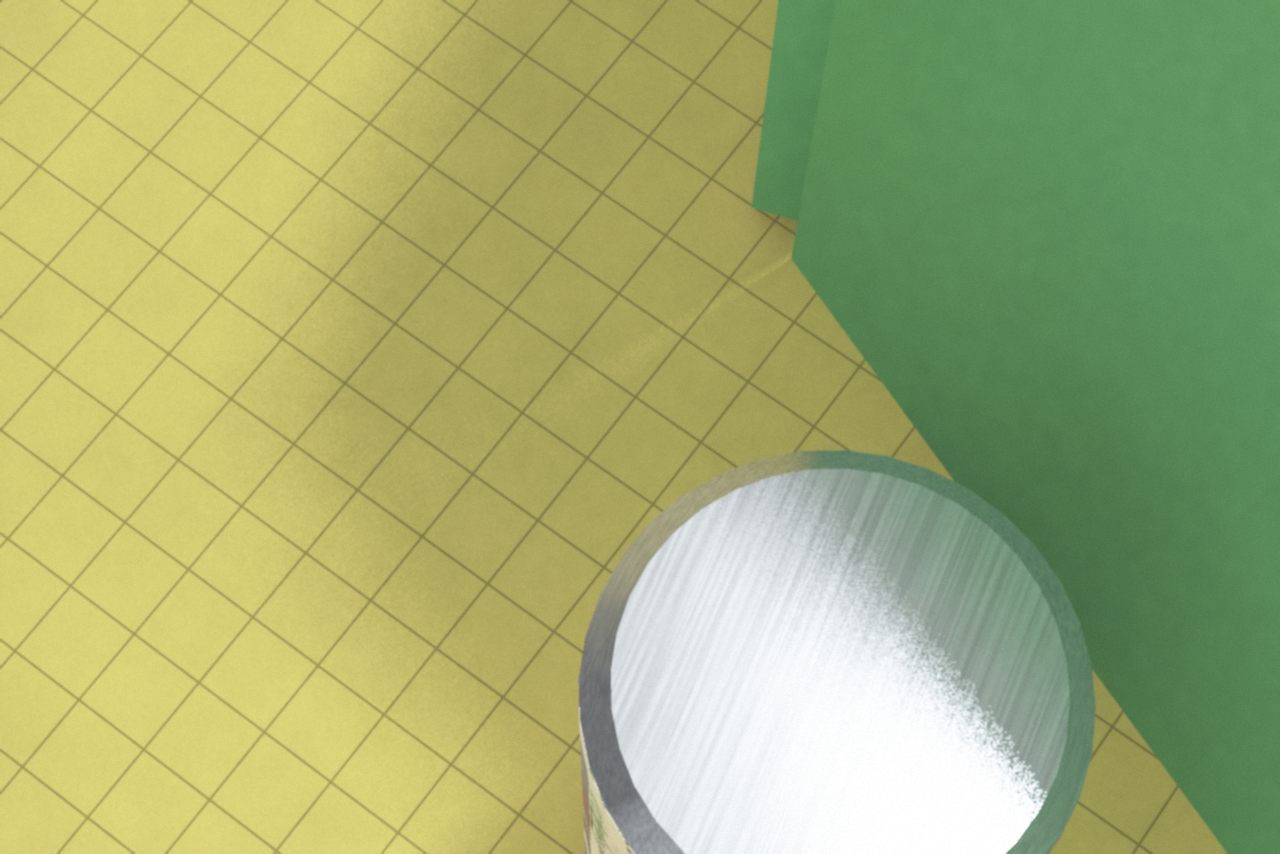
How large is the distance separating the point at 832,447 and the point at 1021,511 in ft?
0.14

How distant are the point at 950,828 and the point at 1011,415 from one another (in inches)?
4.53

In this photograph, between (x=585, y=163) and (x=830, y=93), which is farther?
(x=585, y=163)

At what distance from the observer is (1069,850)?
42.1cm

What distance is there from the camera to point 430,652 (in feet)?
1.42

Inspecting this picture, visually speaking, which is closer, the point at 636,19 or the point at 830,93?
the point at 830,93

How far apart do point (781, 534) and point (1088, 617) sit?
12.4cm

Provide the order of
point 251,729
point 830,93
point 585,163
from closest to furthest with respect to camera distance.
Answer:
point 830,93, point 251,729, point 585,163

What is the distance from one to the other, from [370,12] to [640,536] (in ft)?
0.64

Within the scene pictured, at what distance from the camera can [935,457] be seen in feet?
1.46

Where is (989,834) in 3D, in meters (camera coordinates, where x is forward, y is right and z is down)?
(0.299, 0.043, 0.050)

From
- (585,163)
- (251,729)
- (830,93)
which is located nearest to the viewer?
(830,93)

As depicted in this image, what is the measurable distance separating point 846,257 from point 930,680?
140 millimetres

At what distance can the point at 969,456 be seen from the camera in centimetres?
42.9

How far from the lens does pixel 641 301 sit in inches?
17.94

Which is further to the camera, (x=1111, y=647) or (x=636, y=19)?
(x=636, y=19)

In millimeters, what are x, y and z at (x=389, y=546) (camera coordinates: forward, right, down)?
(438, -45, 22)

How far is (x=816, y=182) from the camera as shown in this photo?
1.388ft

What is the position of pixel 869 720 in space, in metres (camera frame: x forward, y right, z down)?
(0.303, 0.029, 0.037)

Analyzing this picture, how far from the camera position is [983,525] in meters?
0.31

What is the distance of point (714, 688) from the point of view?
0.30 metres

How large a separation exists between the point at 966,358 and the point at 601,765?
0.13 meters

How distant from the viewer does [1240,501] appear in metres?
0.34
